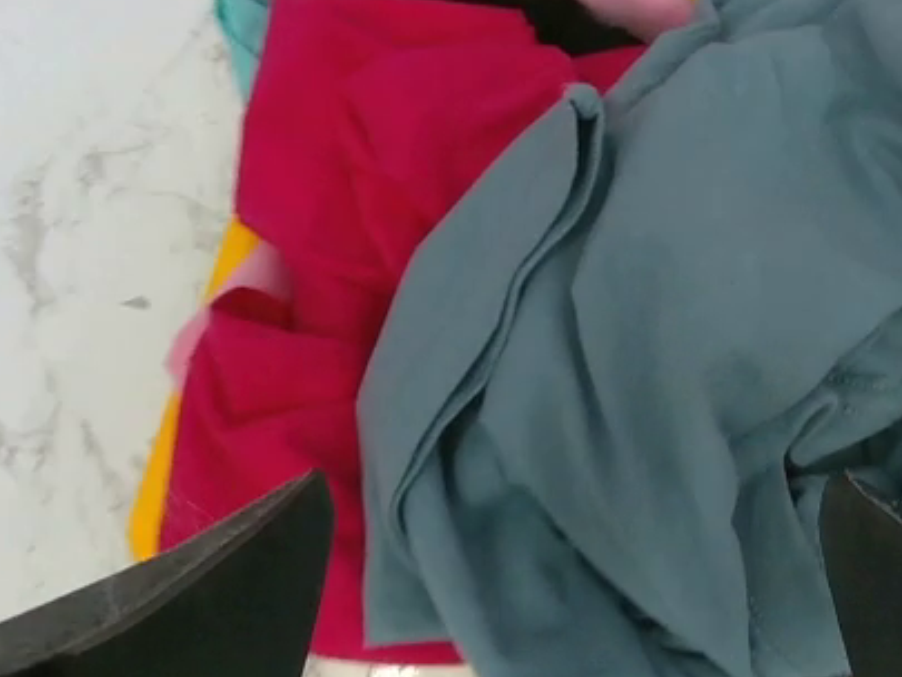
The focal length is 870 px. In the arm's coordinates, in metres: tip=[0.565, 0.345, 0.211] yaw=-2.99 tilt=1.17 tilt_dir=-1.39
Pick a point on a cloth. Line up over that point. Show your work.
Cloth: at (891, 223)
Going straight down, the gripper lands at: (593, 549)
Offset right in the picture ≈ 0.082 m
Offset up in the picture ≈ 0.084 m
Picture right, in the arm's axes = (cos(yaw), sin(yaw)) = (cos(-2.99), sin(-2.99)) = (-0.989, -0.151)
Picture up, in the arm's axes = (-sin(yaw), cos(yaw)) = (0.151, -0.989)
Move = offset right * picture right + offset up * picture up = 0.082 * (-0.989, -0.151) + 0.084 * (0.151, -0.989) = (-0.068, -0.095) m
Target = tip + move = (0.565, 0.345) + (-0.068, -0.095) = (0.497, 0.250) m
Distance to move = sqrt((-0.068)^2 + (-0.095)^2) = 0.117 m
Lined up before the move (within 0.02 m)? 0.117 >= 0.02, so no
